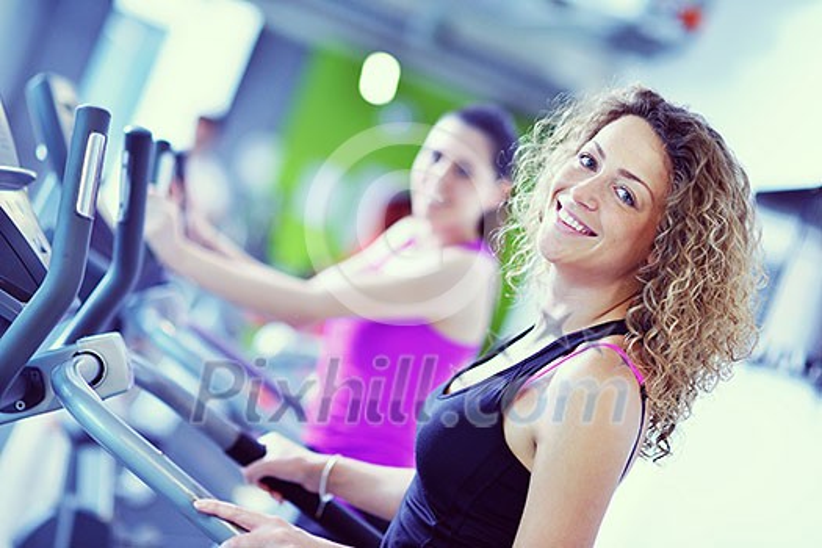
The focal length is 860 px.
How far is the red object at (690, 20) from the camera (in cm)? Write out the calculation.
Edge pixels: (691, 5), (691, 32)
Real size ≈ 13.2 cm
Size in the image = 32 − 5 = 27 px
Depth = focal length × real size ÷ size in the image = 860 × 13.2 ÷ 27 = 420.4 cm
